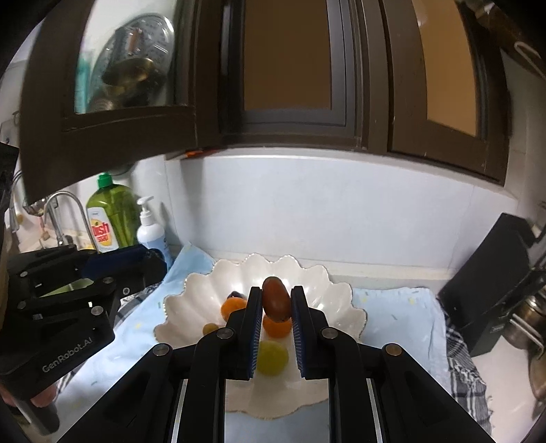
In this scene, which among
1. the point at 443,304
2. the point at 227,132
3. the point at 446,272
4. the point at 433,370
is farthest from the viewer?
the point at 227,132

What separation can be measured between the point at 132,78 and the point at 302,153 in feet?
1.102

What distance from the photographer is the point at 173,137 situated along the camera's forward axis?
0.277 m

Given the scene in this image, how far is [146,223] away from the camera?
14.34 inches

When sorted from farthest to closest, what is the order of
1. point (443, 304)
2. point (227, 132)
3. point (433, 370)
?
point (227, 132) > point (443, 304) > point (433, 370)

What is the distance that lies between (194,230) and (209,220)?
4.7 centimetres

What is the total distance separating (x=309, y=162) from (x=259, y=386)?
0.330 meters

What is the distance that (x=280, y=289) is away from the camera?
0.120 meters

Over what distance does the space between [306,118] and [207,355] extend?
470 millimetres

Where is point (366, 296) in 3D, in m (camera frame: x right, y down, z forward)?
(0.176, 0.139, 0.357)

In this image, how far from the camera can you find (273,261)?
0.410 metres

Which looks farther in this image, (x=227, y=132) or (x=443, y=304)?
(x=227, y=132)

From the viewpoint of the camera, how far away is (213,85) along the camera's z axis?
0.317 meters

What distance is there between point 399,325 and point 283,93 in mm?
519

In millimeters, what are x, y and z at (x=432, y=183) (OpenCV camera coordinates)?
(271, -70, 286)

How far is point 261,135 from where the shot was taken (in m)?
0.447

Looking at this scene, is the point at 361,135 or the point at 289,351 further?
the point at 361,135

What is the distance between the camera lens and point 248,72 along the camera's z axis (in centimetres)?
41.2

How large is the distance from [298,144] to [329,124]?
0.099m

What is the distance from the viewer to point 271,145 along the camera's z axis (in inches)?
15.01

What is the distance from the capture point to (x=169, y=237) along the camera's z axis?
0.441 meters

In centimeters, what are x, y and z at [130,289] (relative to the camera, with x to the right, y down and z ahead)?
(-8.6, 3.9, 10.2)
